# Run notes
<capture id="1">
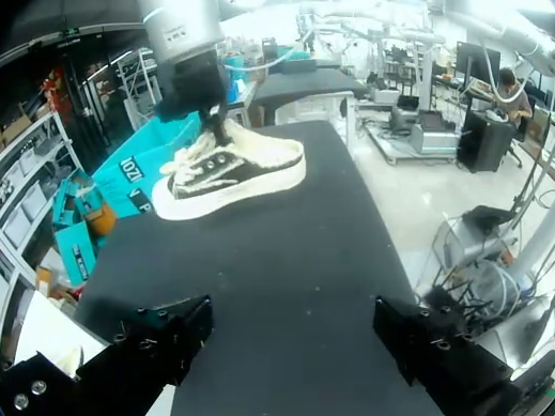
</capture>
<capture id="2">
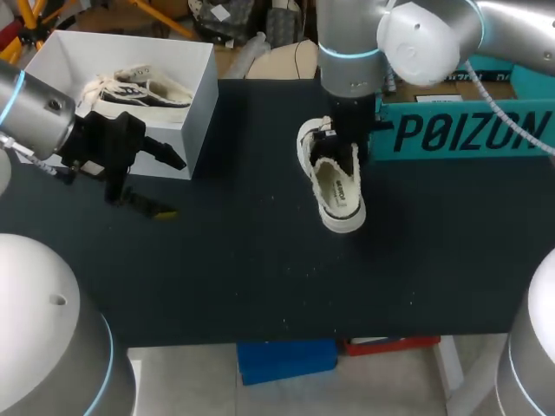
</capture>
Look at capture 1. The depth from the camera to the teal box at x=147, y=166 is 44.8 centimetres.
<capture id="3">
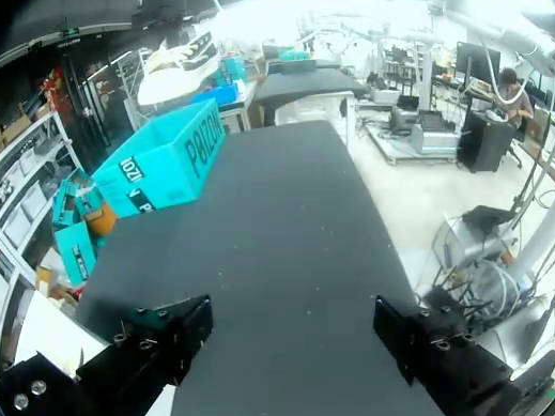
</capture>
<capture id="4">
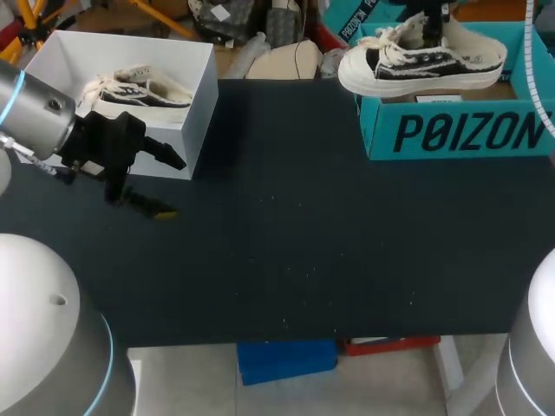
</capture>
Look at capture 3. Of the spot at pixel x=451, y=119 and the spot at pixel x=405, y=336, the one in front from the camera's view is the spot at pixel x=405, y=336.
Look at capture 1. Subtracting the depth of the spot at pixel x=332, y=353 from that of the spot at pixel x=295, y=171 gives 9.7 centimetres.
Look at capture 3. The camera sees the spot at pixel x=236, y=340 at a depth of 26.4 centimetres.
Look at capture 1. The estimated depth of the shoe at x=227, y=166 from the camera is 30.6 centimetres.
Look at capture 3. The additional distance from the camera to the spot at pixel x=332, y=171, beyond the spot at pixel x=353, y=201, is 8.9 centimetres.
